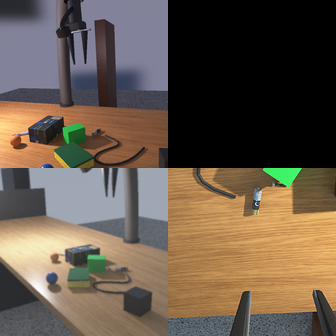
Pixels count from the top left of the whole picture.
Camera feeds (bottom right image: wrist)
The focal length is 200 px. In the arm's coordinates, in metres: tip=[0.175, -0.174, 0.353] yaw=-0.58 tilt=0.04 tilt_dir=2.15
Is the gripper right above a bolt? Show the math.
Bolt: pixel (278, 184)
Spot straight below the gripper: (275, 184)
Gap right in the picture ≈ 0.006 m
Gap up in the picture ≈ 0.000 m
Picture right, in the arm's axes = (cos(yaw), sin(yaw)) = (cos(-0.58), sin(-0.58)) = (0.836, -0.548)
Picture up, in the arm's axes = (-sin(yaw), cos(yaw)) = (0.548, 0.836)
Move = gap right × picture right + gap up × picture up = 0.006 × (0.836, -0.548) + 0.000 × (0.548, 0.836) = (0.005, -0.003) m
Target = tip + move = (0.175, -0.174) + (0.005, -0.003) = (0.180, -0.177) m
Length of the move = √(0.005² + (-0.003)²) = 0.006 m
Lined up (within 0.02 m)? 0.006 < 0.02, so yes
